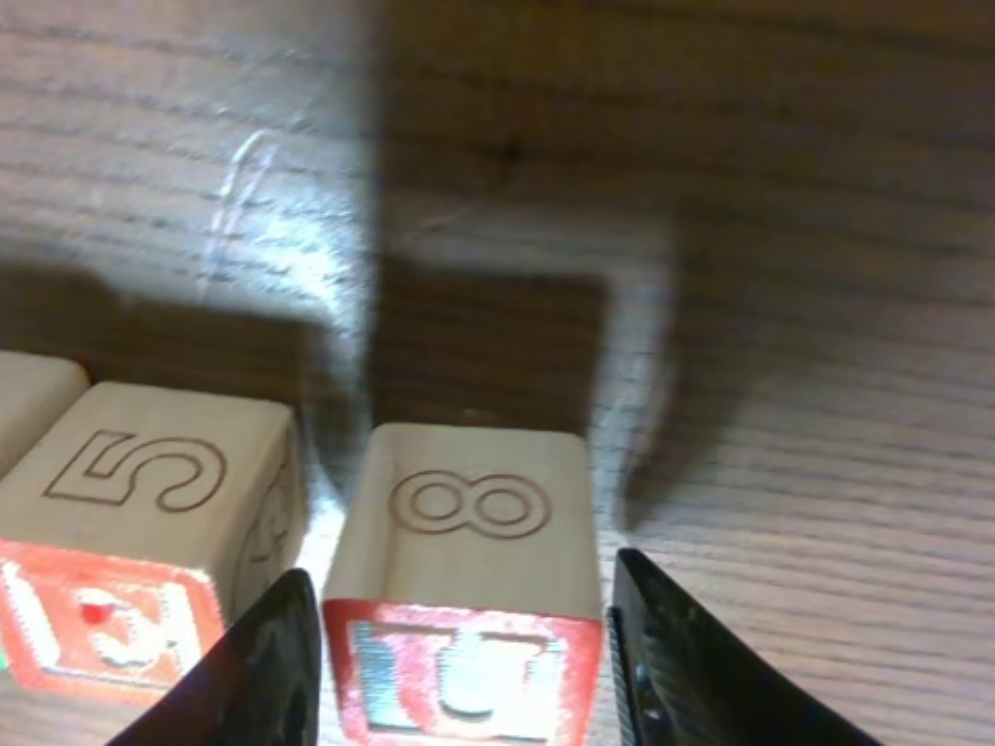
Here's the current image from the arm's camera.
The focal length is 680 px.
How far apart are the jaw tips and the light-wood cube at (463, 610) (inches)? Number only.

1.0

